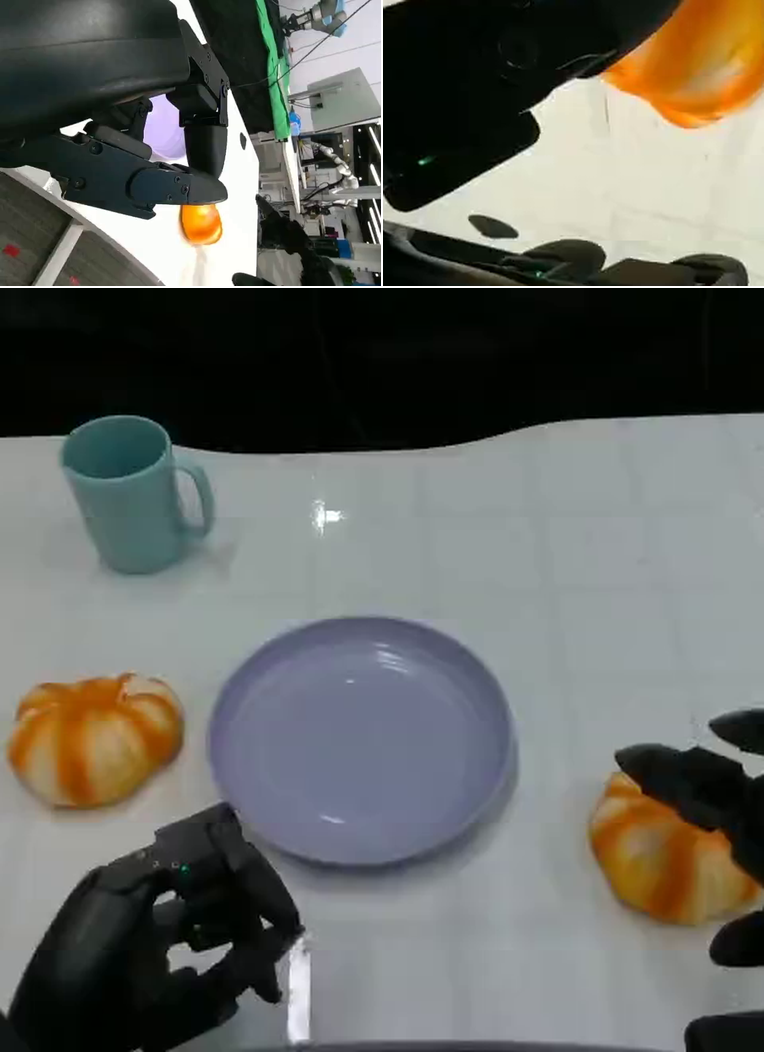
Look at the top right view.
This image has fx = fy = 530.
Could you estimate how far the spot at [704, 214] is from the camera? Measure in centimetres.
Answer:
40.6 cm
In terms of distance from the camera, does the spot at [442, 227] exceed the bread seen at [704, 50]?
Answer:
yes
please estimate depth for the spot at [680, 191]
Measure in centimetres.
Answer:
38.6 cm
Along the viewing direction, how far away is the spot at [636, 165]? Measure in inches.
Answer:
14.8 in
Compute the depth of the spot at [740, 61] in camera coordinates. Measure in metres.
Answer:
0.215 m
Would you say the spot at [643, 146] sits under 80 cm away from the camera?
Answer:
yes
